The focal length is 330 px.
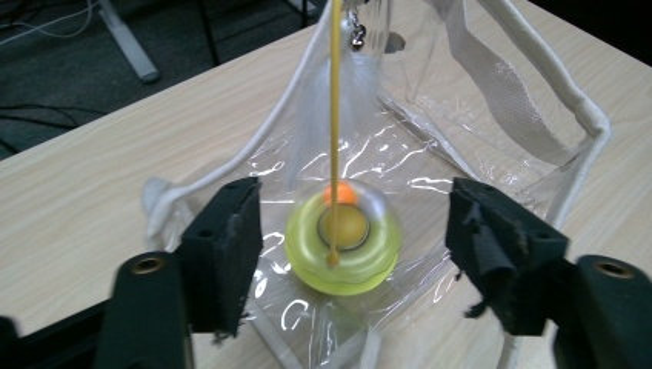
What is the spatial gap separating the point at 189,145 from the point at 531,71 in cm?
42.4

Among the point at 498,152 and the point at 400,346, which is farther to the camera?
the point at 498,152

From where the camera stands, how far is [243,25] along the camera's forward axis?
1498 millimetres

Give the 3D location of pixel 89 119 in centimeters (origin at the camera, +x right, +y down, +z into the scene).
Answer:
(-85.4, -23.8, 119.7)

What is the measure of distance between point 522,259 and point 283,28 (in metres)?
1.62

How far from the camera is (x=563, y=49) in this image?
1.478ft

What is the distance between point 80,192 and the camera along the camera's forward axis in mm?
312

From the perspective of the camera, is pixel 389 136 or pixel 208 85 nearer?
pixel 389 136

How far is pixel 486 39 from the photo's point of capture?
45.5cm

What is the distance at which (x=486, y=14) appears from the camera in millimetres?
487

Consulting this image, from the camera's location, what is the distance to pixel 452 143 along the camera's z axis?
348 millimetres

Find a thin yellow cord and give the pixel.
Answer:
(335, 116)

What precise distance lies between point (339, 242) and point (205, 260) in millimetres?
171

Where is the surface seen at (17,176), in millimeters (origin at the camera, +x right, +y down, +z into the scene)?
(-296, -9, 318)

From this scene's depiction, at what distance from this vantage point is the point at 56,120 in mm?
1191

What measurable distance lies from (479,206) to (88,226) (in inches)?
12.85

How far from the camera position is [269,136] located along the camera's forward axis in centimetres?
34.9

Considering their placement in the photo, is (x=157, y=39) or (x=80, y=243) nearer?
(x=80, y=243)
